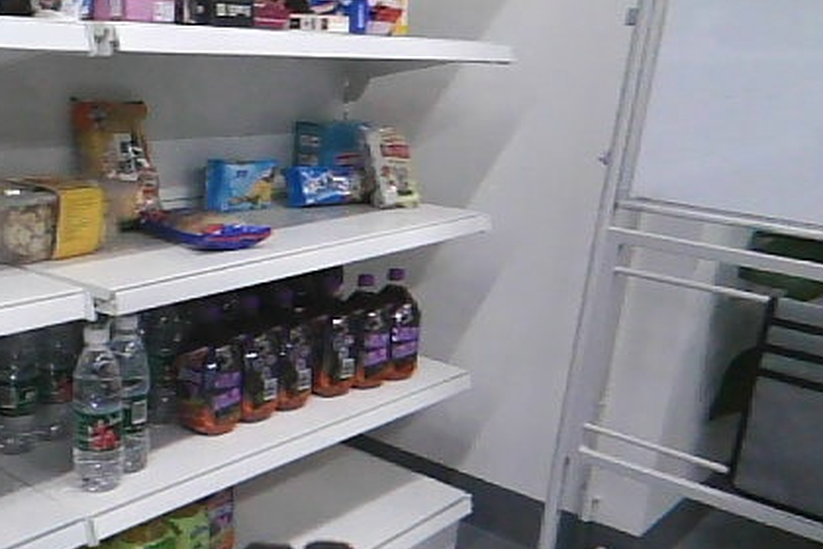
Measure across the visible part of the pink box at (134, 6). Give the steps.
Actual span ~ 9.8 cm
Opposite edges: (95, 5), (175, 9)
Apparent span = sqrt((175 - 95)**2 + (9 - 5)**2) = 80 px
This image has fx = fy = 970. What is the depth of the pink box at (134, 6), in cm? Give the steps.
Distance from the camera = focal length * actual span / apparent span = 970 * 9.8 / 80 = 118.8 cm
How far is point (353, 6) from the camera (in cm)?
145.3
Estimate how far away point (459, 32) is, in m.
1.938
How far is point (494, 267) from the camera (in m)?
2.012
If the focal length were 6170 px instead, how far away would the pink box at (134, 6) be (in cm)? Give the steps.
Distance from the camera = focal length * actual span / apparent span = 6170 * 9.8 / 80 = 755.8 cm
